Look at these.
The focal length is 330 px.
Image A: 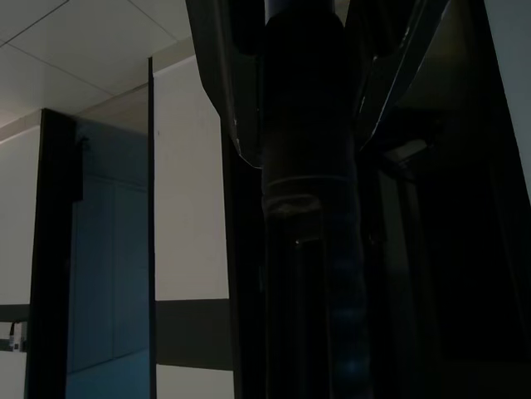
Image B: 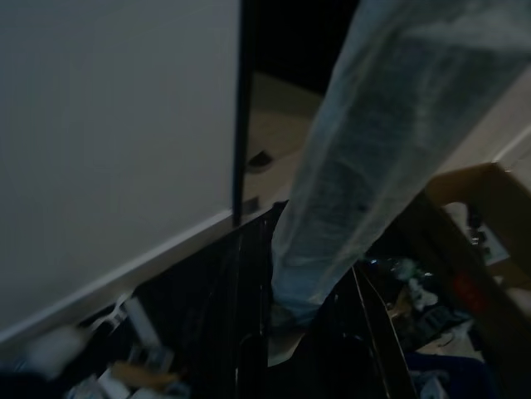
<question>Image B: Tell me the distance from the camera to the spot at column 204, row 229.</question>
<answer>The spot at column 204, row 229 has a depth from the camera of 60.5 cm.</answer>
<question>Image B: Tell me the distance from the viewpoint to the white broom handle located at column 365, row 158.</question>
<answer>The white broom handle located at column 365, row 158 has a depth from the camera of 5.4 cm.</answer>
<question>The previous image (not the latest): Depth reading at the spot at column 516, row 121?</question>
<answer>In camera coordinates, the spot at column 516, row 121 has a depth of 61.1 cm.</answer>
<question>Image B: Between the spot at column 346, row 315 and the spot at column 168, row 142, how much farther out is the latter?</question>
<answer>The offset in depth of the spot at column 168, row 142 relative to the spot at column 346, row 315 is 36.0 cm.</answer>
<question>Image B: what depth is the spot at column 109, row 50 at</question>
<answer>The spot at column 109, row 50 appears at a camera distance of 30.4 cm.</answer>
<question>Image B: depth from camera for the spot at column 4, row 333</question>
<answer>The depth of the spot at column 4, row 333 is 45.0 cm.</answer>
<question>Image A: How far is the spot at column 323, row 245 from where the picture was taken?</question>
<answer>The spot at column 323, row 245 appears at a camera distance of 6.3 cm.</answer>
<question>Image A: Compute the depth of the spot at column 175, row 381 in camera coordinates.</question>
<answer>The camera depth at the spot at column 175, row 381 is 82.1 cm.</answer>
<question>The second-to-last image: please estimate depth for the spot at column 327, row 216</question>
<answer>The camera is separated from the spot at column 327, row 216 by 6.4 cm.</answer>
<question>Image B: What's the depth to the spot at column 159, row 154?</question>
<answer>Along the camera's viewing axis, the spot at column 159, row 154 is 43.1 cm out.</answer>
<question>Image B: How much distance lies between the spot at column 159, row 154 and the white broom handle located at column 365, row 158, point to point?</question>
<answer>Between the spot at column 159, row 154 and the white broom handle located at column 365, row 158, the distance is 41.0 cm.</answer>
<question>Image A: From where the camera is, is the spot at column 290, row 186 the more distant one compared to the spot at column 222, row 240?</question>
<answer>no</answer>
